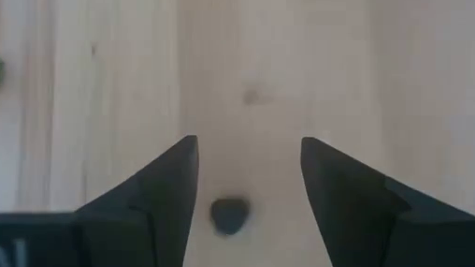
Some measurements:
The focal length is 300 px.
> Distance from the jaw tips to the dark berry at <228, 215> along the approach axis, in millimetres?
66 mm
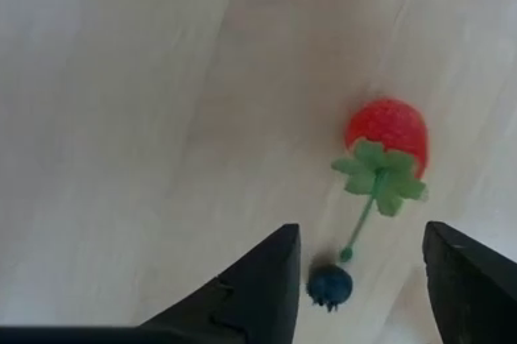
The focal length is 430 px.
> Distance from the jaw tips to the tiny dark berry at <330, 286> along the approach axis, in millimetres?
33 mm
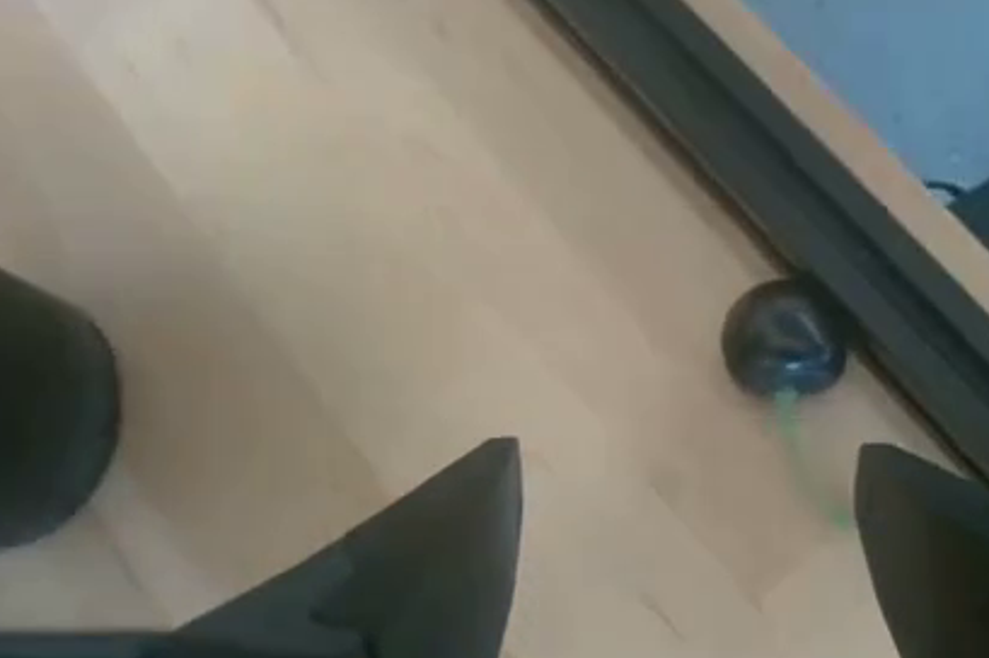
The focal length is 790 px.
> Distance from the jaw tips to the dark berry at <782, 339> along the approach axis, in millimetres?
54 mm
